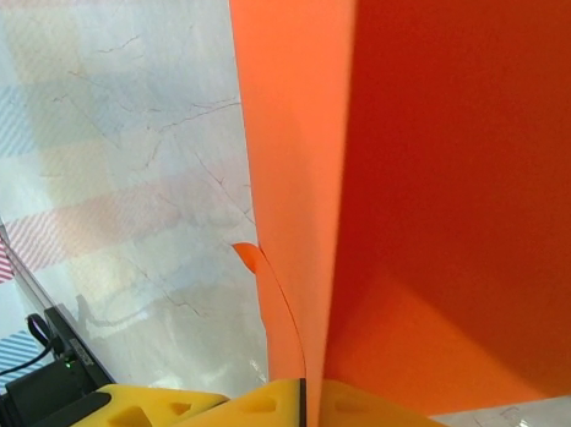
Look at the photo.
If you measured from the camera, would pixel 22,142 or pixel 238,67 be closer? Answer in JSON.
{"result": "pixel 238,67"}

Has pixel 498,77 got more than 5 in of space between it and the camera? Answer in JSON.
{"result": false}

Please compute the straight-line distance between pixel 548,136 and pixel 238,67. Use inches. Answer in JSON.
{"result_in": 3.4}

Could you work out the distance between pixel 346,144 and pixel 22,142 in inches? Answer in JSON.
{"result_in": 14.1}

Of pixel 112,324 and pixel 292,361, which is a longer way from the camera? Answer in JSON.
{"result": "pixel 112,324"}

